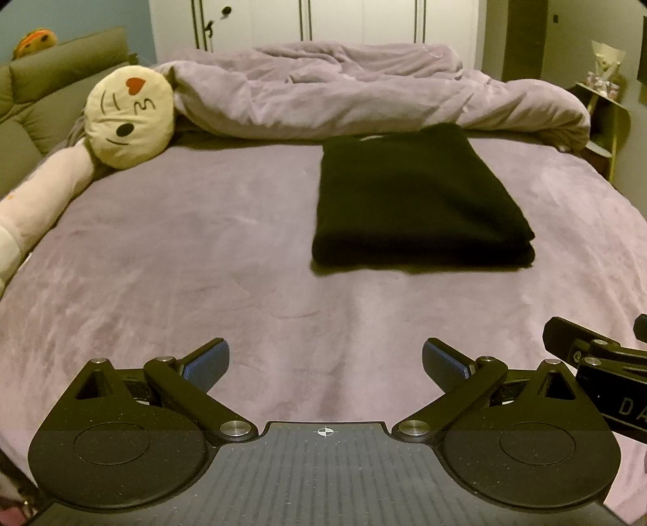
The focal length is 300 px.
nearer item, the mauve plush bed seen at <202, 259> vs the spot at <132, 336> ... the spot at <132, 336>
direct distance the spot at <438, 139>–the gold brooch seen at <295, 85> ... not in frame
